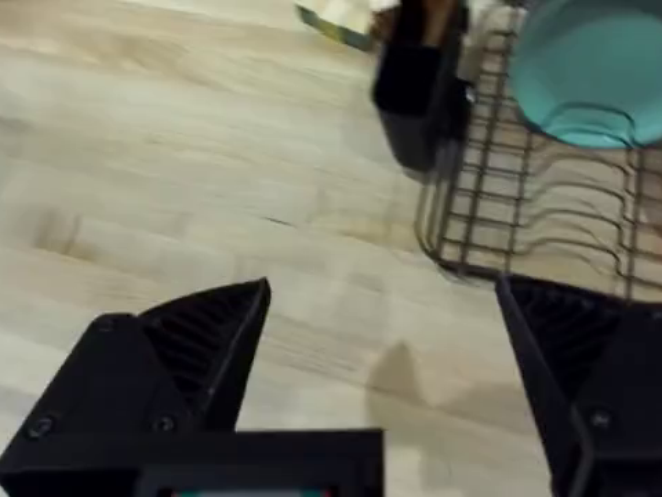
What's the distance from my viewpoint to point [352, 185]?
~0.528 metres
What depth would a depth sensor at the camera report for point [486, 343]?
~0.462 metres
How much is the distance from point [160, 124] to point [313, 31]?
~0.206 metres
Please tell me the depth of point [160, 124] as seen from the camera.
~0.588 metres
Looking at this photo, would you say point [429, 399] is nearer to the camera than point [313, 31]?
Yes
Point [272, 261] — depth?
~0.520 metres
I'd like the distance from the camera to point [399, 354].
~0.474 metres
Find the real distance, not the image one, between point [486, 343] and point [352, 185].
~0.208 metres
